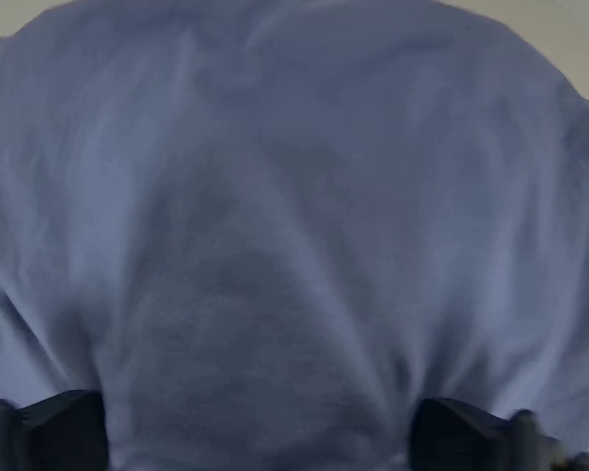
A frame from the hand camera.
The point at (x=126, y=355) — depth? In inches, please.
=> About 3 inches.
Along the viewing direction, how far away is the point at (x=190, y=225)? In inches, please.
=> About 3 inches.
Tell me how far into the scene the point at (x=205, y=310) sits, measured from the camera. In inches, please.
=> About 3 inches.
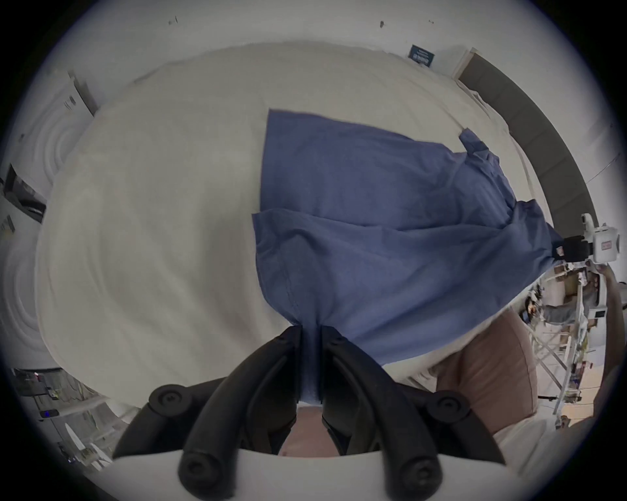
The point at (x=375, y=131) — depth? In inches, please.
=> About 10 inches.
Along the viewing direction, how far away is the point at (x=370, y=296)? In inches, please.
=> About 7 inches.
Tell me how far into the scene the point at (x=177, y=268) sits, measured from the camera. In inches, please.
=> About 7 inches.
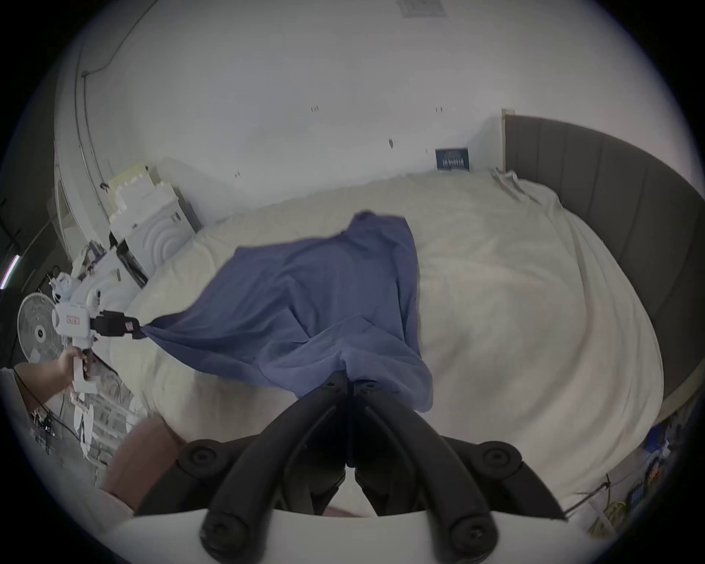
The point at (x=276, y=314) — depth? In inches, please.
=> About 15 inches.
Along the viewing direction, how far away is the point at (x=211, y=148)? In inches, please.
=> About 39 inches.
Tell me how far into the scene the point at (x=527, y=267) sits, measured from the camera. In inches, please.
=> About 12 inches.
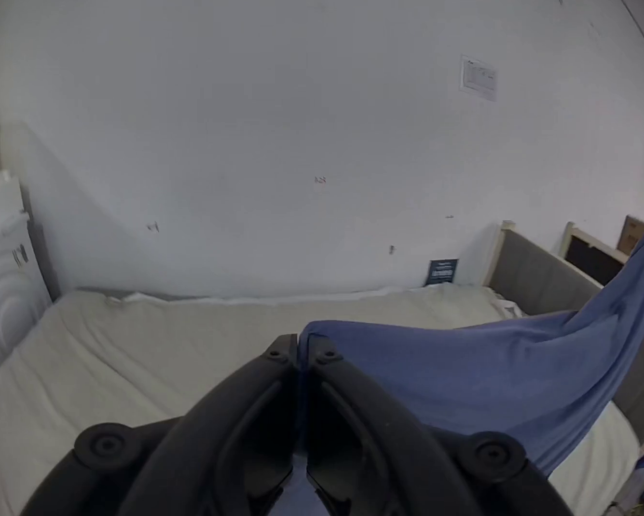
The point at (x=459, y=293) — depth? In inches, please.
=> About 46 inches.
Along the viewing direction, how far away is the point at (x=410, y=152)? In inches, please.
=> About 39 inches.
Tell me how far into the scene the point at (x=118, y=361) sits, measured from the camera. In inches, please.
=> About 25 inches.
